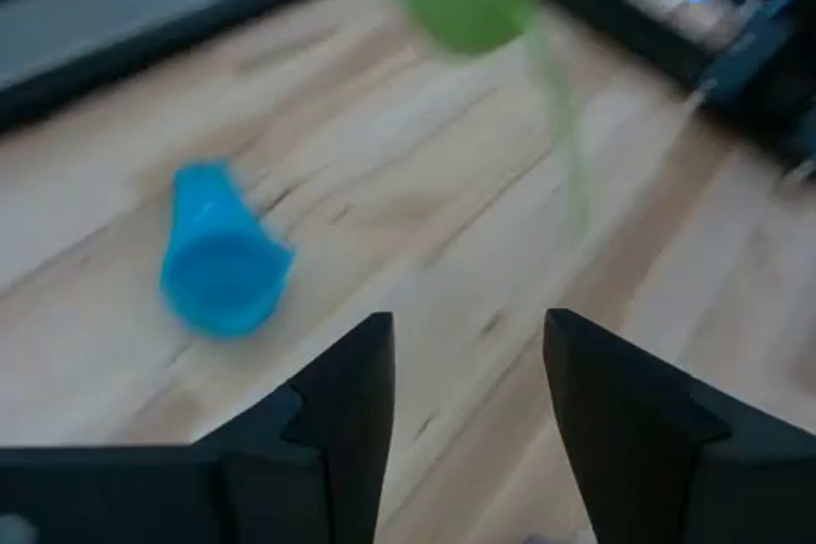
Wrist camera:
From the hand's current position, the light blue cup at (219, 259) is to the left.
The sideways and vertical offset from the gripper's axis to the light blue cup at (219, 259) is 120 millimeters to the left and 61 millimeters down.
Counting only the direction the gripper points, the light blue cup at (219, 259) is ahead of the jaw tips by 190 millimeters.
